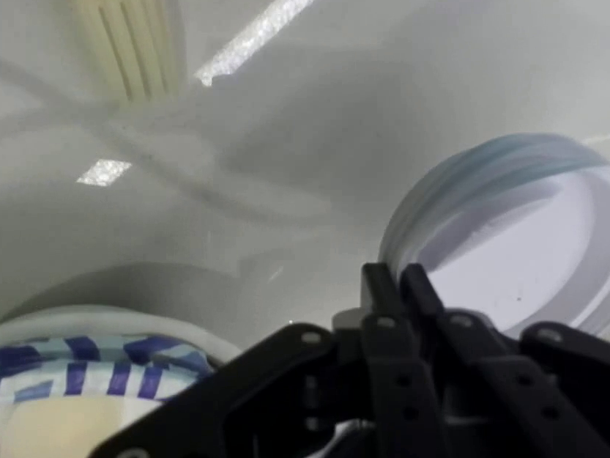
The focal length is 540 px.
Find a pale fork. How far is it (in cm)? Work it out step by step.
Pixel: (127, 34)
Edges: (85, 39), (166, 16)
Apparent span = √((166 − 85)² + (39 − 16)²) = 84 px
Real span ≈ 2.7 cm
Distance = focal length × real span ÷ apparent span = 540 × 2.7 ÷ 84 = 17.4 cm
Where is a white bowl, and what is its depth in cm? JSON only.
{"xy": [522, 248], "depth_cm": 17.6}
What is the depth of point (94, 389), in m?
0.142
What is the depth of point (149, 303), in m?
0.220
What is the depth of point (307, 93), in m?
0.207
